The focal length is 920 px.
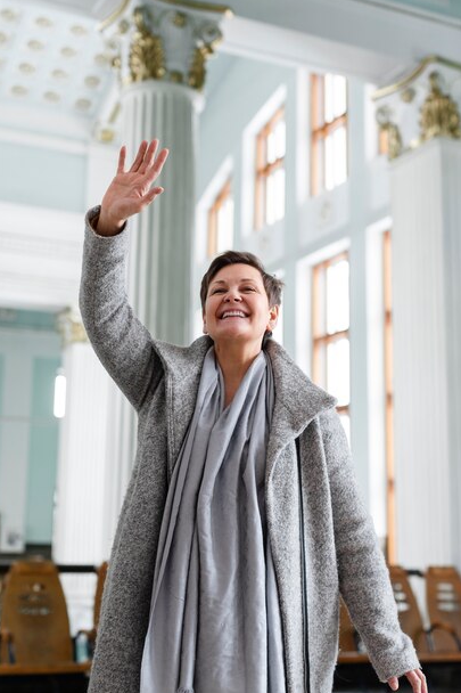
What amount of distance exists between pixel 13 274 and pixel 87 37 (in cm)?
460

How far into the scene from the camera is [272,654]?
6.58 ft

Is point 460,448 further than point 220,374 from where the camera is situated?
Yes

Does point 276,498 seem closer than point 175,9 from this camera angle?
Yes

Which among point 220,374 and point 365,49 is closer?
point 220,374

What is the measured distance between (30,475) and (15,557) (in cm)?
208

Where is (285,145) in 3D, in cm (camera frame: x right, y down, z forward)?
(92, -340, 1558)

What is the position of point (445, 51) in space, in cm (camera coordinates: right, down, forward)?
(220, -301, 941)

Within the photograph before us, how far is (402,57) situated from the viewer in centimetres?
937

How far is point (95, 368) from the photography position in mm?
15881

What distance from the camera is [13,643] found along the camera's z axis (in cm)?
626

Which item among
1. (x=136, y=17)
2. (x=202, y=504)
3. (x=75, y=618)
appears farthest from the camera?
(x=75, y=618)

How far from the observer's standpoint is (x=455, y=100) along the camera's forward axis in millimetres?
9427

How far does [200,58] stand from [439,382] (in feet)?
12.3

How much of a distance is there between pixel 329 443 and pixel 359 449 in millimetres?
10566

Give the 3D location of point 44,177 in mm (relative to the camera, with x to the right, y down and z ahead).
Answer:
(-3006, -2738, 14912)

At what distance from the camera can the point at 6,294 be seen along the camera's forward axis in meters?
16.2

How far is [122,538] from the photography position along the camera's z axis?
2.11m

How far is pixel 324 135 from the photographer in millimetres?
14822

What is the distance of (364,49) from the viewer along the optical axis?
364 inches

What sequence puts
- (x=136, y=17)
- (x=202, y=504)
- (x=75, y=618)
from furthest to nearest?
(x=75, y=618), (x=136, y=17), (x=202, y=504)

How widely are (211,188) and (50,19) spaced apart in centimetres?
662

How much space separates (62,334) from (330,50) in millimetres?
8986
